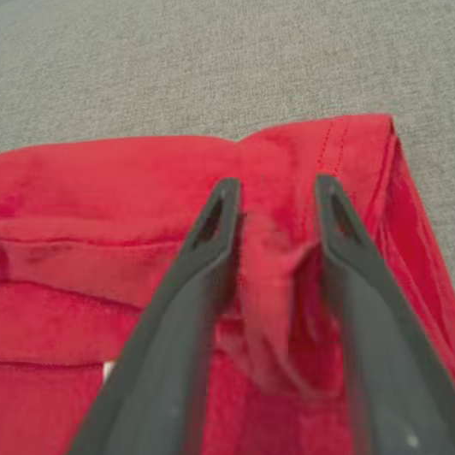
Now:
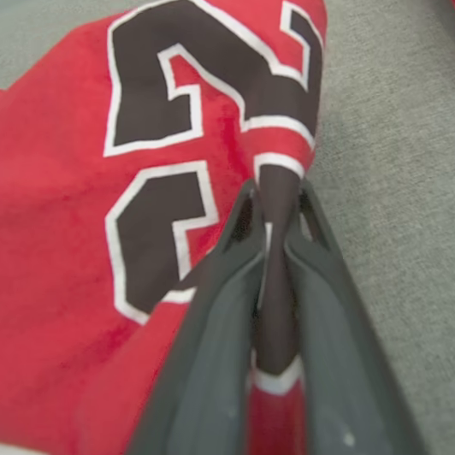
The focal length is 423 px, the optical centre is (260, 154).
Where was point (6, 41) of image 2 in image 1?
[144, 15]
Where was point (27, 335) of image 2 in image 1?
out of view
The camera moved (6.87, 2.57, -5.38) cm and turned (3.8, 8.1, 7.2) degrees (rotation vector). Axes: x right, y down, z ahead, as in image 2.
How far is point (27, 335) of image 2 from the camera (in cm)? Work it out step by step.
In image 1: out of view, so can't triangulate
Estimated depth ~ 12.1 cm
